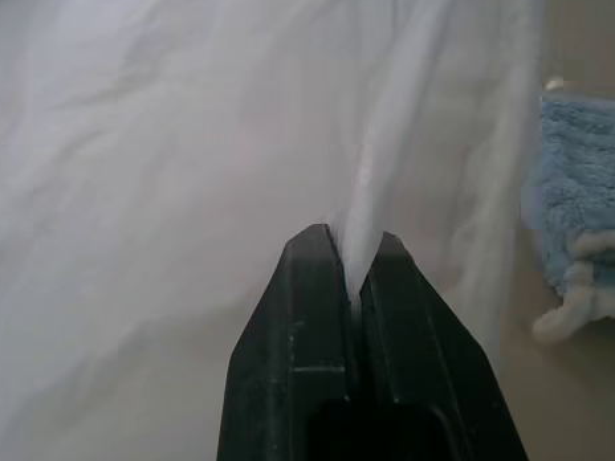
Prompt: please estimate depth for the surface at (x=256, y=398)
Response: 6.0 cm

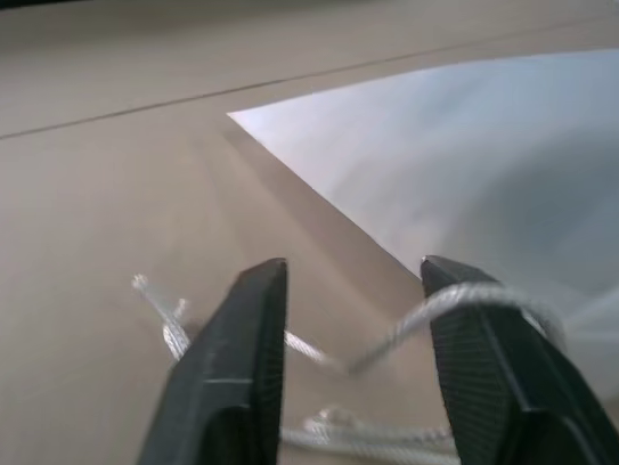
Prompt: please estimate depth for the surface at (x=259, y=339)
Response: 6.7 cm

